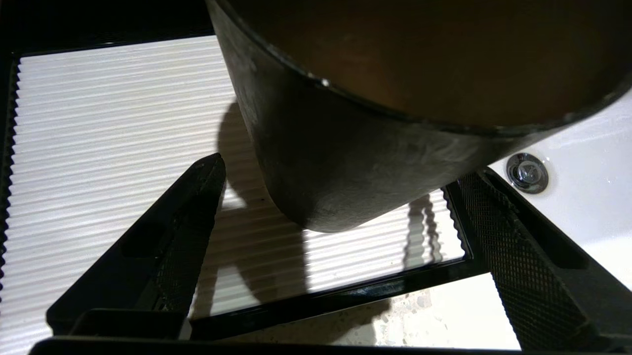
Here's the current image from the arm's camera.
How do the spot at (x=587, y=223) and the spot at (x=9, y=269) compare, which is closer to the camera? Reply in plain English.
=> The spot at (x=9, y=269) is nearer.
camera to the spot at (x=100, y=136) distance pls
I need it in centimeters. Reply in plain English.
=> It's about 17.1 cm away.
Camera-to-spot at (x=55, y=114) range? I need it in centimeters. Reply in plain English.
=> Around 17.3 cm.
